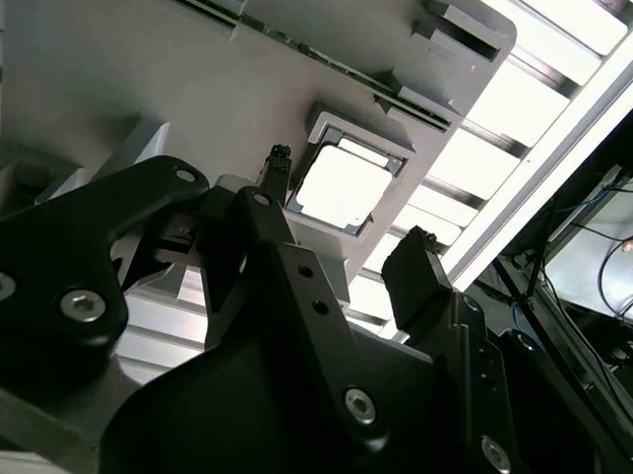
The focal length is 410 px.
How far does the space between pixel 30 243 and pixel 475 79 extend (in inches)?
8.06

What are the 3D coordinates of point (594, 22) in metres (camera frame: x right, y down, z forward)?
(0.138, -0.107, 0.198)

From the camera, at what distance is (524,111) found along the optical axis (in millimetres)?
223

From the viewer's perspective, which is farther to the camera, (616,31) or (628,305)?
(628,305)

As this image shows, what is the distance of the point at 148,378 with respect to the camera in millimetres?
340

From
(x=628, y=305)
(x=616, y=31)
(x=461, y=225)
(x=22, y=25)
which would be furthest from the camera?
(x=628, y=305)

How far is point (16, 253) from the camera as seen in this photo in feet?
0.210

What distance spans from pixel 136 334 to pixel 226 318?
24.6 cm

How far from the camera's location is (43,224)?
7.1cm

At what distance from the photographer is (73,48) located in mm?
186

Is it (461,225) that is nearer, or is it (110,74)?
(110,74)

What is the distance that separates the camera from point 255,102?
20.4 cm

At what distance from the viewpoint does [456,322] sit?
107mm

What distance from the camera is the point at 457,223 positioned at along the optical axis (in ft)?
0.876

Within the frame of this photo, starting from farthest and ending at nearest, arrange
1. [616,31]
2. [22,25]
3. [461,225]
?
[461,225], [616,31], [22,25]

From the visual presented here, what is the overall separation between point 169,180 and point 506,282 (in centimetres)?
115.3

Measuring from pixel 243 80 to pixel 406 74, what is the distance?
8.1 cm

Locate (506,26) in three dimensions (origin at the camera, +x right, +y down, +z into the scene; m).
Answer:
(0.088, -0.098, 0.185)

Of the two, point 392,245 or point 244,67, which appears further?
point 392,245

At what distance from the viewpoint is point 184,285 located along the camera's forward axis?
0.283 metres

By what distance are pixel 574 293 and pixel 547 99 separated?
1369mm

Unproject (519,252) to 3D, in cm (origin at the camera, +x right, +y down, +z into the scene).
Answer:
(68.2, 5.1, 134.7)

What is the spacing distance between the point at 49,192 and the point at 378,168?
0.543 feet
